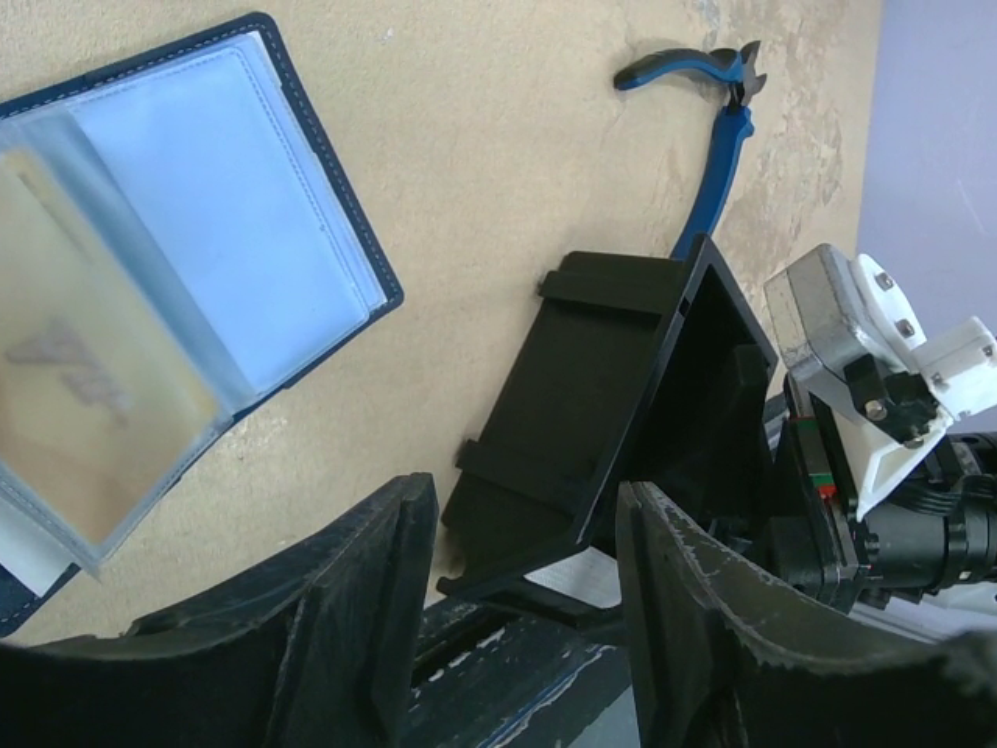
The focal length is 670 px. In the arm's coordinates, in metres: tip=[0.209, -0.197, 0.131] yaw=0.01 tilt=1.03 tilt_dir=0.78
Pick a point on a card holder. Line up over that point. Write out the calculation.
Card holder: pixel (134, 248)
Where the gripper would land: (267, 404)
Offset right in the picture ≈ -0.035 m
Offset up in the picture ≈ 0.051 m
Picture right, in the arm's axes = (cos(yaw), sin(yaw)) = (cos(0.01), sin(0.01)) = (1.000, 0.010)
Picture up, in the arm's axes = (-sin(yaw), cos(yaw)) = (-0.010, 1.000)
Move = offset right × picture right + offset up × picture up = -0.035 × (1.000, 0.010) + 0.051 × (-0.010, 1.000) = (-0.036, 0.051) m
Target = tip + move = (0.209, -0.197) + (-0.036, 0.051) = (0.173, -0.146) m
Distance to move = √((-0.036)² + 0.051²) = 0.062 m
Lined up already (within 0.02 m)? 0.062 ≥ 0.02, so no
